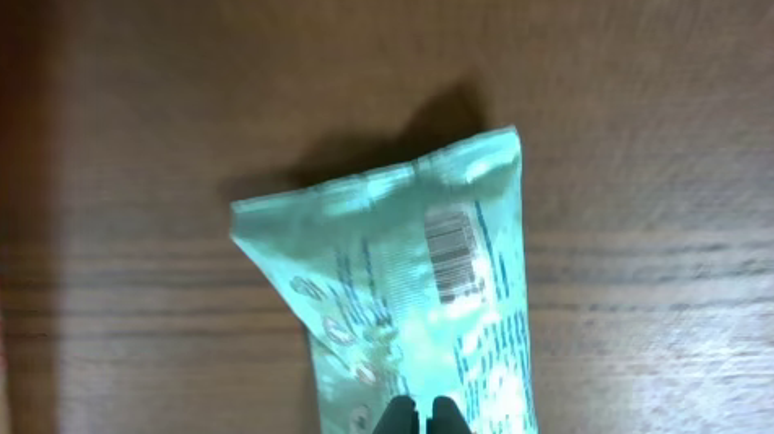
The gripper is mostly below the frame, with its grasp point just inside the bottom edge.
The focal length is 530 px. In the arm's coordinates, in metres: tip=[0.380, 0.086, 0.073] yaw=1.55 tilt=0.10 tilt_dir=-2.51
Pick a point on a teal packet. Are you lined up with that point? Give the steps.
Teal packet: at (382, 247)
Going straight down, the gripper lands at: (432, 285)
Offset right in the picture: about -0.013 m
Offset up in the picture: about 0.010 m
Picture right, in the arm's axes = (cos(yaw), sin(yaw)) = (cos(1.55), sin(1.55)) = (0.021, 1.000)
Picture up, in the arm's axes = (-sin(yaw), cos(yaw)) = (-1.000, 0.021)
Move = offset right * picture right + offset up * picture up = -0.013 * (0.021, 1.000) + 0.010 * (-1.000, 0.021) = (-0.010, -0.013) m
Target = tip + move = (0.380, 0.086) + (-0.010, -0.013) = (0.370, 0.073) m
Distance to move = sqrt((-0.010)^2 + (-0.013)^2) = 0.016 m
Lined up (within 0.02 m)? 0.016 < 0.02, so yes
